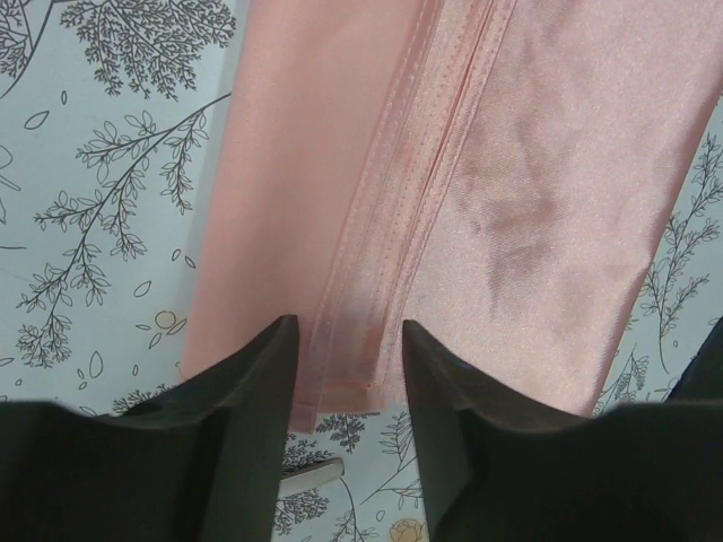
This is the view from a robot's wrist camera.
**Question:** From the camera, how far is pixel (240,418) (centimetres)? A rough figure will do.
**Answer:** Approximately 7 cm

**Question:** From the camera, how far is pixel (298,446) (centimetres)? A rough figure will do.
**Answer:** Approximately 19 cm

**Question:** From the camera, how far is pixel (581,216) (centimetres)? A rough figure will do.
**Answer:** Approximately 17 cm

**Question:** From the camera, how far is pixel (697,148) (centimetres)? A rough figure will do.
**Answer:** Approximately 18 cm

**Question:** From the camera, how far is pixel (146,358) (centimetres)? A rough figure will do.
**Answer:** Approximately 17 cm

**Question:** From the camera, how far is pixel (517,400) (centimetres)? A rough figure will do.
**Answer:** Approximately 8 cm

